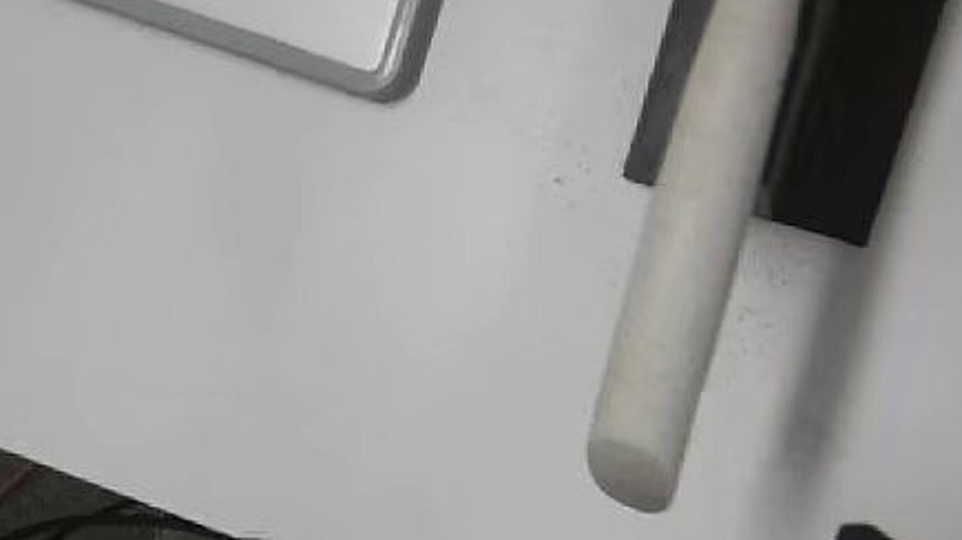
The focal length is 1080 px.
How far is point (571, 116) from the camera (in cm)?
35.1
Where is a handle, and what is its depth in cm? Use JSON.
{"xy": [708, 182], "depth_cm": 20.1}
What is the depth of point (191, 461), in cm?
38.7
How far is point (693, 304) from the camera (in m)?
0.203
